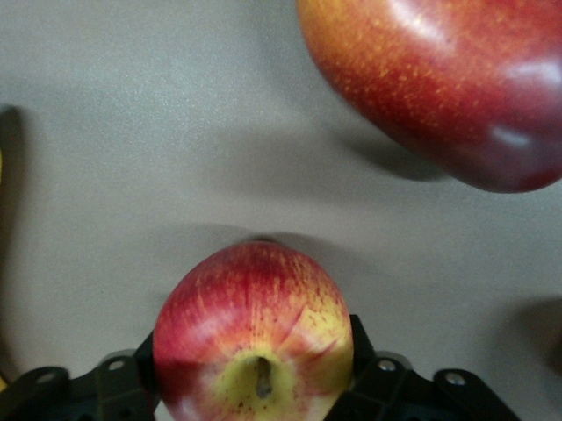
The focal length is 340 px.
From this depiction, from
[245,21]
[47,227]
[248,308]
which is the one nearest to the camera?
[248,308]

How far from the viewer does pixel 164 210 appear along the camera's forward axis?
161 mm

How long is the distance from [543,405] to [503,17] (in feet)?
0.64

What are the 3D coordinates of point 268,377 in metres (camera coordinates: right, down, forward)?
(-0.005, 0.056, 0.116)

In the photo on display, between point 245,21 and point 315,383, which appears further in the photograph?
point 245,21

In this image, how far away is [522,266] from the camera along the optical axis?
6.38 inches

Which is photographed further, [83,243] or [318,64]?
[83,243]

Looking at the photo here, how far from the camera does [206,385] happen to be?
0.11m

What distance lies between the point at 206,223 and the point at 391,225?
0.09 m

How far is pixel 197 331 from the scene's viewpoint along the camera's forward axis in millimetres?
107

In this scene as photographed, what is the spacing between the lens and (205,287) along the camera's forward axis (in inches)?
4.46

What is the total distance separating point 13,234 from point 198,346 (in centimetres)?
12.6

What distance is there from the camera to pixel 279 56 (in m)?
0.14

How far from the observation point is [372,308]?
6.66 inches

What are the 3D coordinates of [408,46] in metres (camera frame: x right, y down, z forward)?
(0.035, -0.047, 0.094)

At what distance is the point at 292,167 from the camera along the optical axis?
0.509 feet

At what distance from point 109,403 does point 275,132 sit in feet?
0.38
